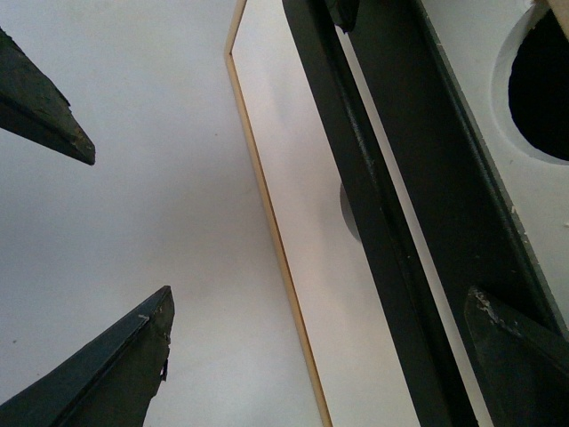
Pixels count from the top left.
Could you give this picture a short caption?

Black bars beside pale panels

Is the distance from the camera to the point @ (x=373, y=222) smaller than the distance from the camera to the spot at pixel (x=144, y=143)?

yep

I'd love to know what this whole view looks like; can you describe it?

A plain, pale surface fills the left side, with a thin tan strip running along the edge of a white panel next to it. Long black bars cross the view diagonally on the right, beside a white surface with a dark round opening. Dark, angular pieces poke in from the left edge and the lower corners.

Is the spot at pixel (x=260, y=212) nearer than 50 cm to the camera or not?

yep

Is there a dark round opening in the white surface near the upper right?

Yes, there is.

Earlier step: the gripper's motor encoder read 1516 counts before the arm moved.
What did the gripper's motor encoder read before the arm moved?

It read 1516 counts.

